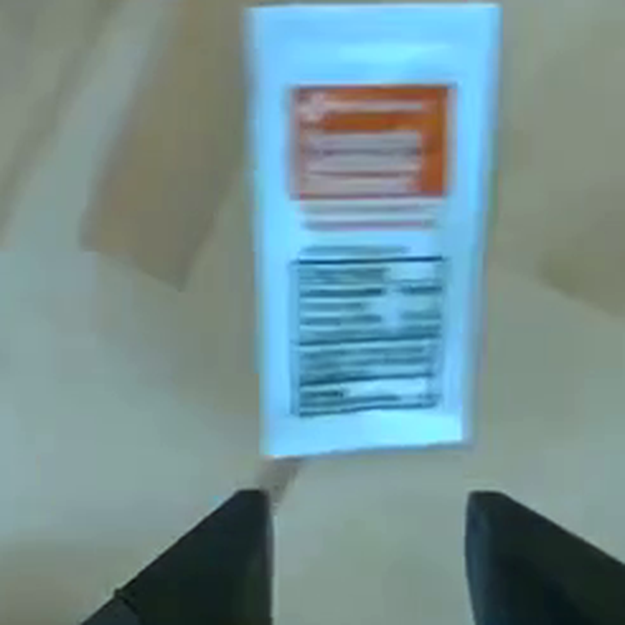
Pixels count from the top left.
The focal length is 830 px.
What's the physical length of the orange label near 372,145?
0.8 inches
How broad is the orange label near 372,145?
0.6 inches
